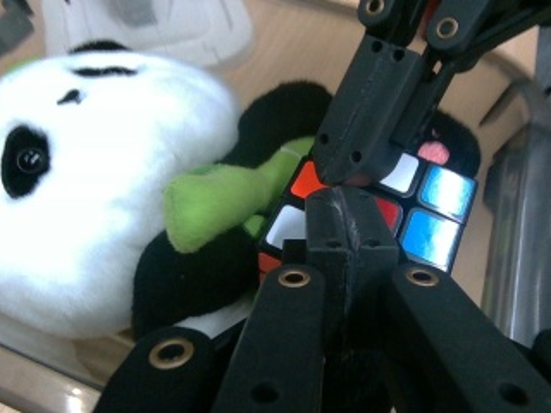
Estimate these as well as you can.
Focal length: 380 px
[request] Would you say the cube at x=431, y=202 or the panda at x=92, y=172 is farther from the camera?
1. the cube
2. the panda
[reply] 2.
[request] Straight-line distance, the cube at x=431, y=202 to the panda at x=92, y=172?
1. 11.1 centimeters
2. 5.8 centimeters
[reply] 1.
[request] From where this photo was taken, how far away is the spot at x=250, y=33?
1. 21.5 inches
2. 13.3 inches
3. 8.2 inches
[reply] 2.
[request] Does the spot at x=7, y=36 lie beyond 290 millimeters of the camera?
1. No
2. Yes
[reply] 1.
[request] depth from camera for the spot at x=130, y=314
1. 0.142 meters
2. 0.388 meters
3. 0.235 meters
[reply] 1.
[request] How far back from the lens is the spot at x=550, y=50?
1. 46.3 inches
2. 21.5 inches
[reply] 1.
